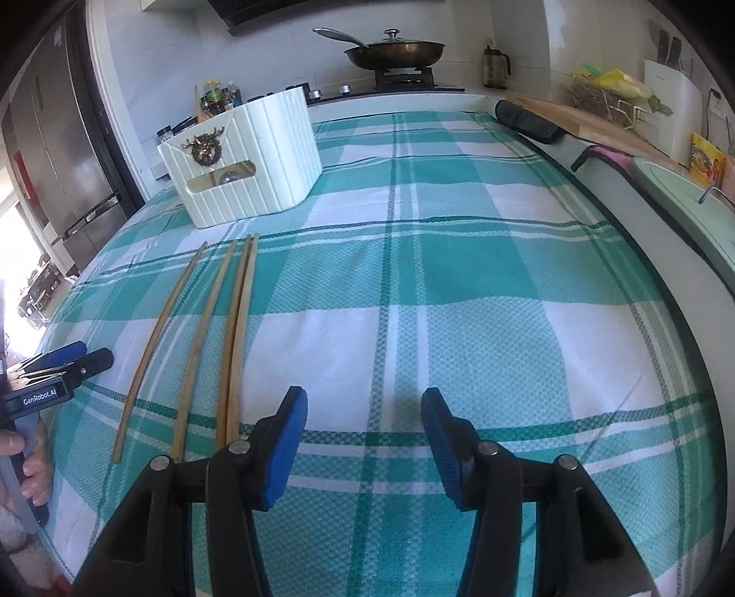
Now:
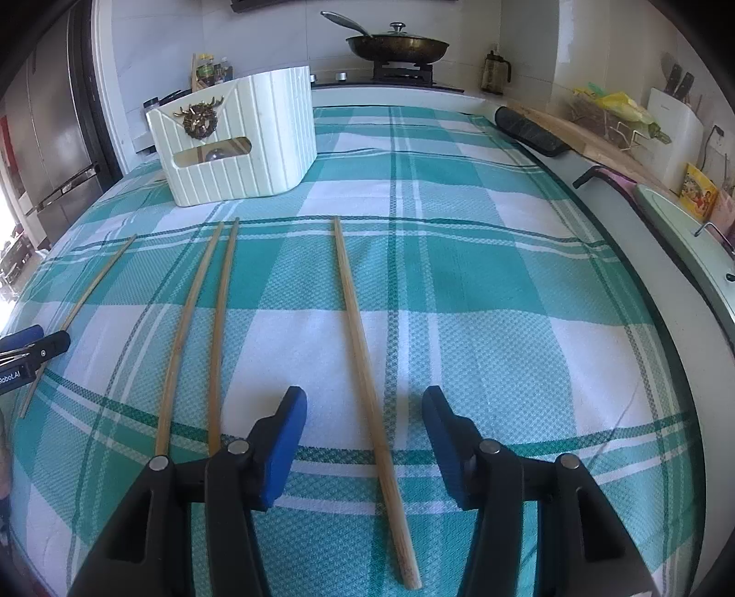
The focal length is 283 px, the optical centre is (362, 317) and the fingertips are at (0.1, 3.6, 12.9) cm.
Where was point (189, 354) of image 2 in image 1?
[207, 356]
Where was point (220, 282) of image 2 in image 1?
[232, 293]
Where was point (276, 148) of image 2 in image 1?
[278, 167]
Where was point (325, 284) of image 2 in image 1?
[324, 287]
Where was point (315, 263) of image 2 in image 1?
[317, 269]
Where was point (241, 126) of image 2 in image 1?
[244, 151]
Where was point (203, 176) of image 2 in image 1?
[216, 199]
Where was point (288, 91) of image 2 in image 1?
[283, 114]
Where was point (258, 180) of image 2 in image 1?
[266, 198]
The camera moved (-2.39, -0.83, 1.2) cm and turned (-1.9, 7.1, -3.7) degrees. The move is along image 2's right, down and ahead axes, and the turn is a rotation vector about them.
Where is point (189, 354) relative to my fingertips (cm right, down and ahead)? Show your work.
Match in image 1: (207, 356)
Lens distortion: large, but it mostly cancels out here
Without the rotation = (207, 356) rotated by (1.9, -7.1, 3.7) degrees = (156, 337)
Parallax in x = 156 - 189 = -33 px
Pixels from centre = 156 - 362 = -206 px
Depth = (focal length * move right - pixels from centre * move ahead) / parallax = (283 * (-2.39) - (-206) * 1.2) / (-33) = (-676.37 - (-247.2)) / (-33) = -429.17 / (-33) = 13.0 cm
Right of the camera ~ -9.2 cm
Down from the camera ~ 2.0 cm
Offset = (right, down, depth) - fingertips = (-9.2, 2.0, 13.0) - (0.1, 3.6, 12.9) = (-9.3, -1.6, 0.1) cm
Would closing now pinch that exact spot? no
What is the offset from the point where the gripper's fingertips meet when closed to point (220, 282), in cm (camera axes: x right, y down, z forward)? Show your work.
Match in image 1: (232, 293)
Lens distortion: too large to triangulate
Depth ~ 17.2 cm
Right of the camera ~ -9.6 cm
Down from the camera ~ -2.4 cm
Offset = (right, down, depth) - fingertips = (-9.6, -2.4, 17.2) - (0.1, 3.6, 12.9) = (-9.7, -6.0, 4.3) cm
Would closing now pinch that exact spot? no
